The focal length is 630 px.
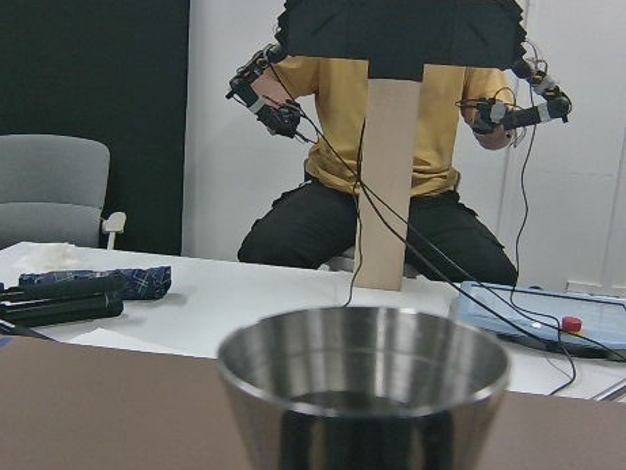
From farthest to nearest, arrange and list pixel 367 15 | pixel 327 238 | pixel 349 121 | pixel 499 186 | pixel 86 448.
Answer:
pixel 499 186 → pixel 349 121 → pixel 327 238 → pixel 367 15 → pixel 86 448

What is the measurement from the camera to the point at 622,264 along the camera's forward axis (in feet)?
8.097

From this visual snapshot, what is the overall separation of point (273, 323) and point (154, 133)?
2144 millimetres

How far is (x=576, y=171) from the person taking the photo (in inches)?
94.49

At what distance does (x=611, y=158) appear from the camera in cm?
238.2

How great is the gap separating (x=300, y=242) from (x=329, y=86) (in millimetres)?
460

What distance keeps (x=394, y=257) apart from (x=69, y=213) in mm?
1455

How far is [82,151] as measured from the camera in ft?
7.325

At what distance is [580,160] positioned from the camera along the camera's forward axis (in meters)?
2.391

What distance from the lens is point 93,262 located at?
122.9cm

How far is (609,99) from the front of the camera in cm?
233.5

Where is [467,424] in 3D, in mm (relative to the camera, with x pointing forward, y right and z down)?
(222, 54, 66)

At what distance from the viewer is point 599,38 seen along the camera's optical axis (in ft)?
7.510

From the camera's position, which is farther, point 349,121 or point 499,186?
point 499,186

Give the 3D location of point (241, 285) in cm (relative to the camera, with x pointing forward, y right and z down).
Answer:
(117.1, -13.4, 9.4)

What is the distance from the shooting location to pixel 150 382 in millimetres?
571

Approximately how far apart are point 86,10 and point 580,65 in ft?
5.888

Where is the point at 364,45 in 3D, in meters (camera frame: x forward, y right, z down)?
(1.117, 0.092, -0.337)

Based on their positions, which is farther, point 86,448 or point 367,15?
point 367,15

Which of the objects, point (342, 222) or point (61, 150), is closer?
point (342, 222)

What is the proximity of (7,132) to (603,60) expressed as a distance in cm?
220.1

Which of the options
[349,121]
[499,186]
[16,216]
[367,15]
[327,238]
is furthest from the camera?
[499,186]

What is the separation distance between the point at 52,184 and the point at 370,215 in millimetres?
1483
